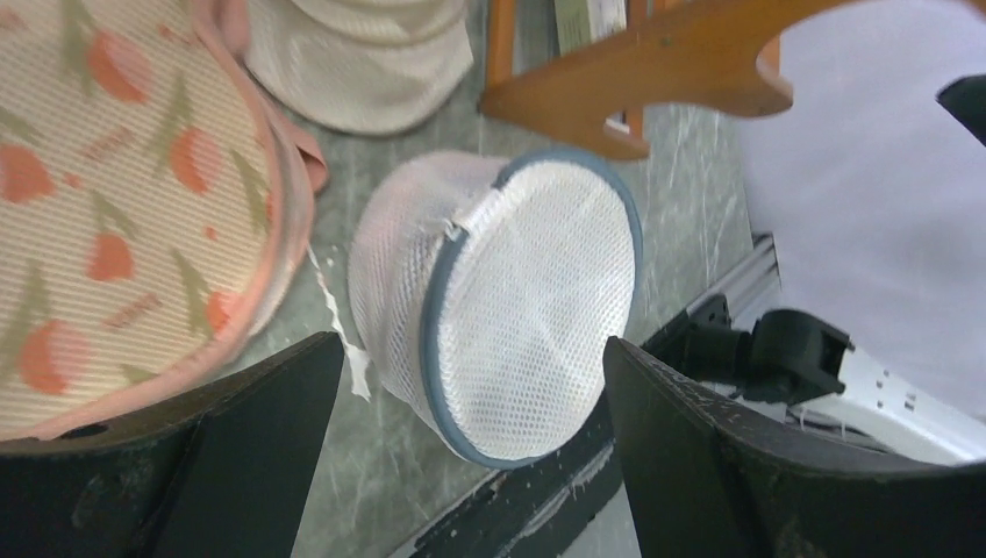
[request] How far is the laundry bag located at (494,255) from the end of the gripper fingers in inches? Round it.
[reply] About 3 inches.
